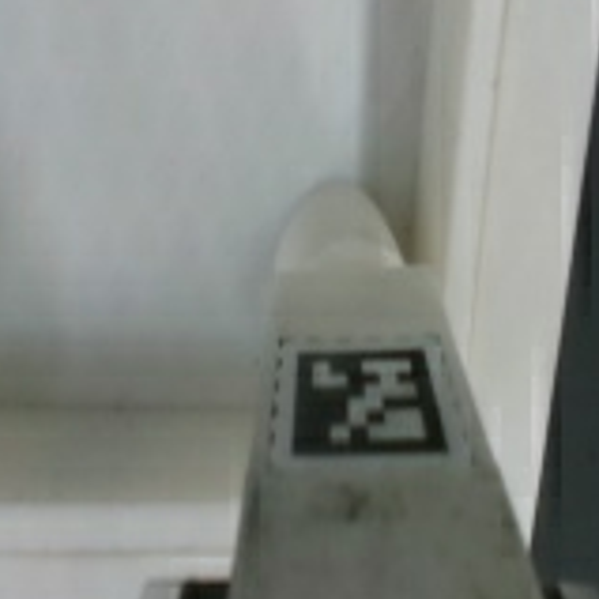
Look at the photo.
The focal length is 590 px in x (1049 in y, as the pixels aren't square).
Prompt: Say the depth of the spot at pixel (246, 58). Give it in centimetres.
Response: 13.9 cm

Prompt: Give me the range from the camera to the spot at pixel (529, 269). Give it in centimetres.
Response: 12.8 cm

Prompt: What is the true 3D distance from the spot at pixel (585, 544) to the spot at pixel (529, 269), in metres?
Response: 0.078 m

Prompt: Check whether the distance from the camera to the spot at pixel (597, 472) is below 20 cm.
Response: Yes

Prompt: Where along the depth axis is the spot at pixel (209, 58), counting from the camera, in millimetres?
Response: 139 mm

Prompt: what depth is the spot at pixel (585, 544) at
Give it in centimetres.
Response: 17.8 cm

